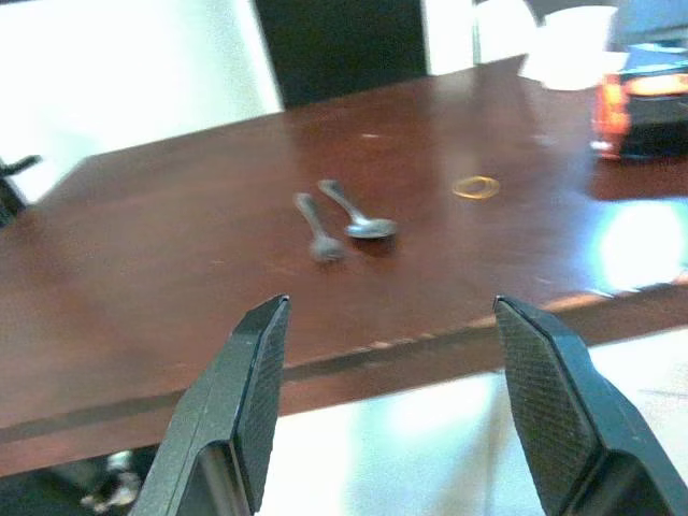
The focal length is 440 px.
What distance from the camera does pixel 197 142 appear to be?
76.6cm

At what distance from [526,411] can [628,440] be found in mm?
27

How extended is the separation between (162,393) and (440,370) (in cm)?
18.2

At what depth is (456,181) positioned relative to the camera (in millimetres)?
415

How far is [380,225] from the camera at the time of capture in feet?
1.216

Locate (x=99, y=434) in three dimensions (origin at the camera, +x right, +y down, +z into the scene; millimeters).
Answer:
(-168, 125, 297)

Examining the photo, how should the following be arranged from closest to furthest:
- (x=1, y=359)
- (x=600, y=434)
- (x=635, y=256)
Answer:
(x=600, y=434) → (x=635, y=256) → (x=1, y=359)

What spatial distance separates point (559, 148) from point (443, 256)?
0.187 m

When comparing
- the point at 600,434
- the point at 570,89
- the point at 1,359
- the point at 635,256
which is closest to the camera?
the point at 600,434

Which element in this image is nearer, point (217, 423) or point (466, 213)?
point (217, 423)

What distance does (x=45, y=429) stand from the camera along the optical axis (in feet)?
0.968

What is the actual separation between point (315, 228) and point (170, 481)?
13.42 inches

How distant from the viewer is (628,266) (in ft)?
0.925

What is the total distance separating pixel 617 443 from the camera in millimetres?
66

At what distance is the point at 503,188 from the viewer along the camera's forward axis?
0.386m

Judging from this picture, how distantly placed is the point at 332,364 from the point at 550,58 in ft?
1.894

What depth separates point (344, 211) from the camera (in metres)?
0.414

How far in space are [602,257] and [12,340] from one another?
47.7cm

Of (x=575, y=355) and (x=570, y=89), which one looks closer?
(x=575, y=355)

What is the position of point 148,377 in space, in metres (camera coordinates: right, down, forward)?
(-0.135, 0.086, 0.298)

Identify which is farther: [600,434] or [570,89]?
[570,89]

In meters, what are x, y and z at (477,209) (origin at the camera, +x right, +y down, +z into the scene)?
(0.113, -0.037, 0.370)

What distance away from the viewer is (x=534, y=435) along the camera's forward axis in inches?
3.41
